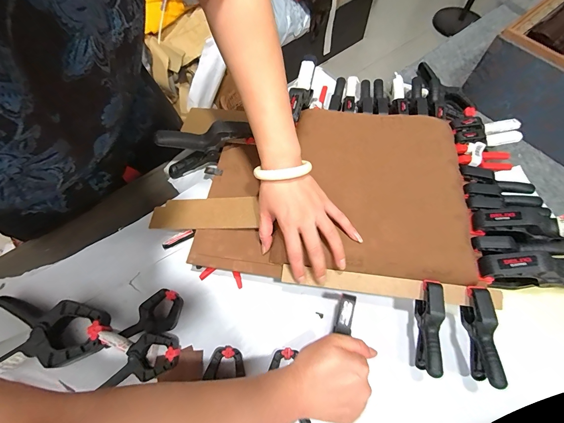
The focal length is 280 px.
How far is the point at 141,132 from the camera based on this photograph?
52.6 cm

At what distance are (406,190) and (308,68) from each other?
0.325 metres

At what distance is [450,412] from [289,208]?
1.142ft

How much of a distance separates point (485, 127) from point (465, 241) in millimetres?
259

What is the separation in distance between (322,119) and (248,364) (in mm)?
419

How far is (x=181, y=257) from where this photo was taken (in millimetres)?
488

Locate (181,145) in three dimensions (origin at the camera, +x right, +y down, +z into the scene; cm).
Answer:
(-17.3, -11.4, 49.1)

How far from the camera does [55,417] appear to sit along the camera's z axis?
0.213m

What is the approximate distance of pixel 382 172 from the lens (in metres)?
0.452

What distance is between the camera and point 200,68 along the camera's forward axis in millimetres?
1162

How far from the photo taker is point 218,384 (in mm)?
291

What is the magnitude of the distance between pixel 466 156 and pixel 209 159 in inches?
17.83

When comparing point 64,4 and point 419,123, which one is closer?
point 64,4

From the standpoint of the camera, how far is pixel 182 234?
479mm

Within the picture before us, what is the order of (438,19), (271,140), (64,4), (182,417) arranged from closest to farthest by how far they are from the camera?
1. (64,4)
2. (182,417)
3. (271,140)
4. (438,19)

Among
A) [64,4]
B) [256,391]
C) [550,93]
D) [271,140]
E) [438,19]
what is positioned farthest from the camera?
[438,19]

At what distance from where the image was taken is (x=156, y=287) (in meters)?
0.464

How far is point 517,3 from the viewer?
84.4 centimetres

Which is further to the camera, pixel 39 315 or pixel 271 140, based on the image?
pixel 39 315

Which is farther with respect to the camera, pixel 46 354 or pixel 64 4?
pixel 46 354

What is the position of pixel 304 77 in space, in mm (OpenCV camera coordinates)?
(47, -274, 582)

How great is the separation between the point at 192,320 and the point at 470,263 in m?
0.408

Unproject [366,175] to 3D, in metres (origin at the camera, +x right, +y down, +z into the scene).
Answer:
(0.135, -0.057, 0.453)
